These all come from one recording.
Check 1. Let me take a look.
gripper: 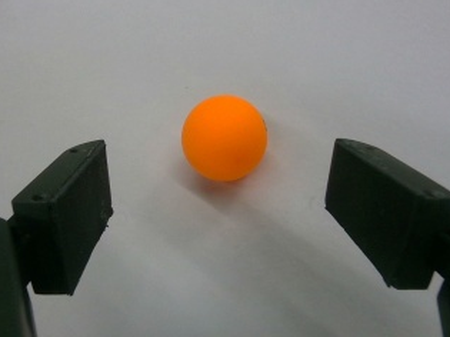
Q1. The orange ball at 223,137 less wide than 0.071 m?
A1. Yes.

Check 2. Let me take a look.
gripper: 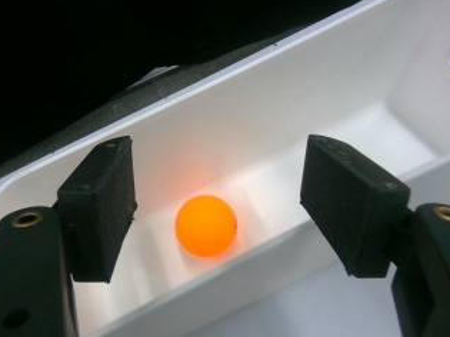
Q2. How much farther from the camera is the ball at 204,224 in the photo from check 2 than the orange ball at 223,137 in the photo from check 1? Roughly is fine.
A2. 0.07 m.

